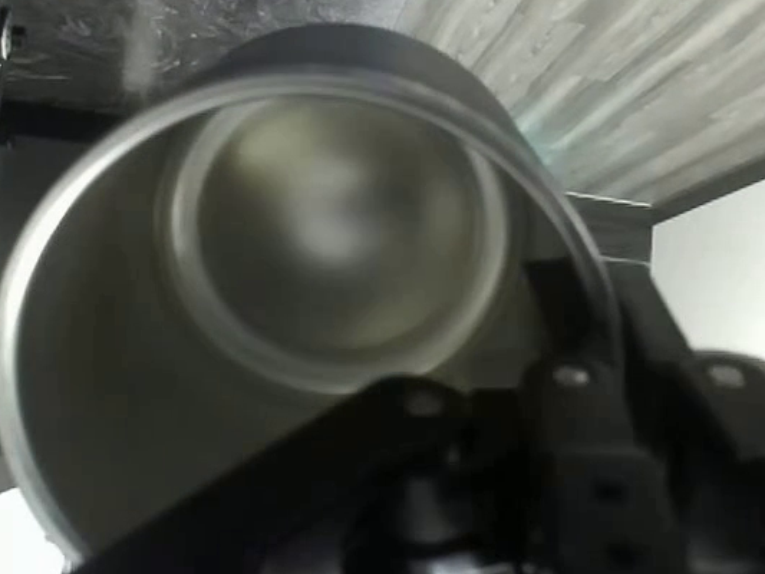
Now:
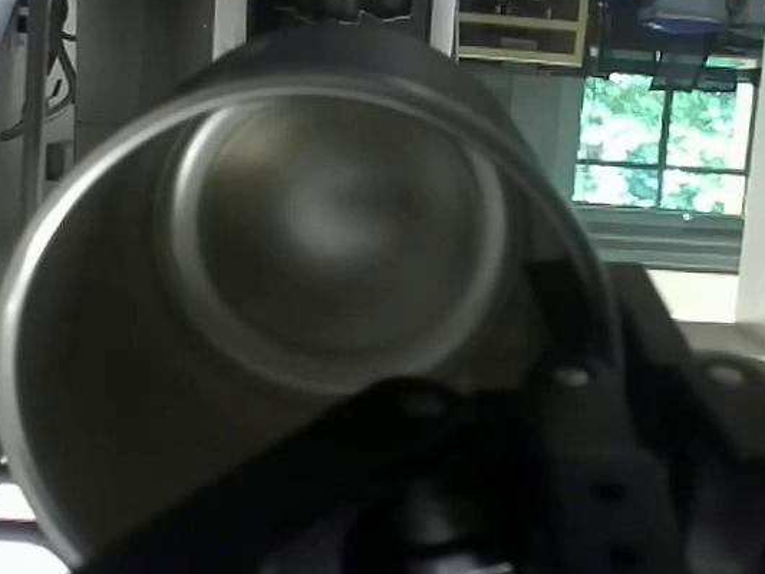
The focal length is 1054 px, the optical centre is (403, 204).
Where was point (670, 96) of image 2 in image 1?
hidden
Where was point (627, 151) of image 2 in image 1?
hidden
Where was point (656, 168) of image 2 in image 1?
hidden
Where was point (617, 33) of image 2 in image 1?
hidden
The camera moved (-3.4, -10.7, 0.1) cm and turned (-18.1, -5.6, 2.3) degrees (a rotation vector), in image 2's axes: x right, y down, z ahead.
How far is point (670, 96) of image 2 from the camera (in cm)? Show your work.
In image 1: hidden, so can't triangulate
Depth by eye ≈ 503.2 cm
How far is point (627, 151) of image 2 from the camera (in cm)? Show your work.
In image 1: hidden, so can't triangulate
Depth by eye ≈ 512.3 cm
